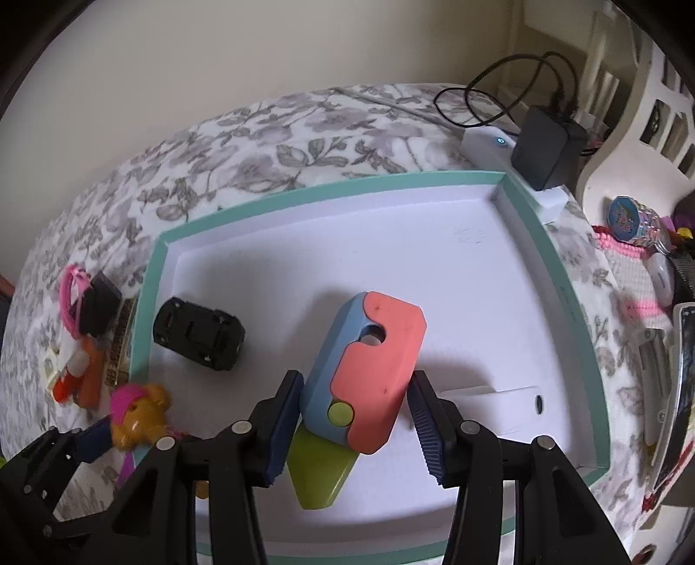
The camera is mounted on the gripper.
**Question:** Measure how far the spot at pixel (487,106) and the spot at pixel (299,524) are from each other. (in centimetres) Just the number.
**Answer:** 52

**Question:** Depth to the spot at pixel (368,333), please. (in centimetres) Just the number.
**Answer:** 12

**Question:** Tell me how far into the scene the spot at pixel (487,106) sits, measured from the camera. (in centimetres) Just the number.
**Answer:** 28

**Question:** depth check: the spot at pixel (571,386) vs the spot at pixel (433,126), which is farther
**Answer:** spot at pixel (433,126)

